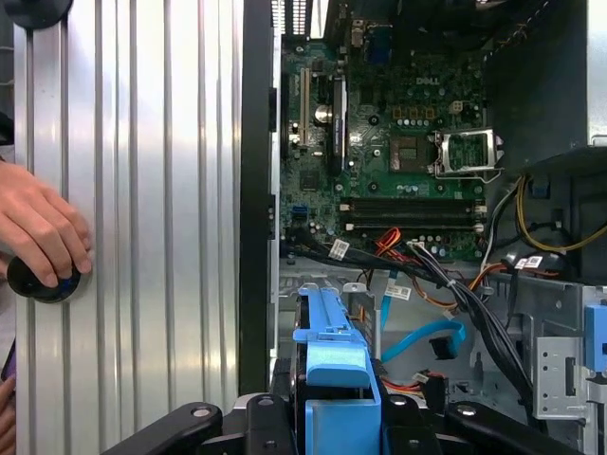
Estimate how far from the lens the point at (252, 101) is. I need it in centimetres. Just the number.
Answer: 25.8
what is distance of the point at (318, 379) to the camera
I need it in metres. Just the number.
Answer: 0.108
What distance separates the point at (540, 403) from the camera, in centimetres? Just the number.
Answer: 27.3
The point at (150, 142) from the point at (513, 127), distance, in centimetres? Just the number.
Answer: 39.1
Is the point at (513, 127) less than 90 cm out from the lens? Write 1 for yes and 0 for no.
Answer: 1
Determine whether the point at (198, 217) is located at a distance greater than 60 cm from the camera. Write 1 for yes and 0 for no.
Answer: 0
